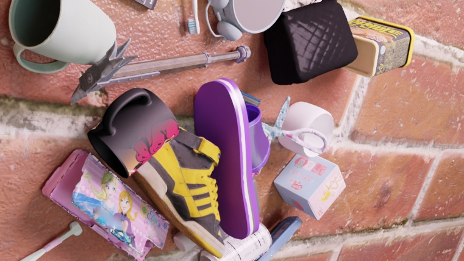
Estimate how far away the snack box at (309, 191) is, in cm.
111.0
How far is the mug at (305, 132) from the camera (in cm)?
105.1
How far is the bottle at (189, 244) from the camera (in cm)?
99.8
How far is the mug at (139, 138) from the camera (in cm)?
75.8
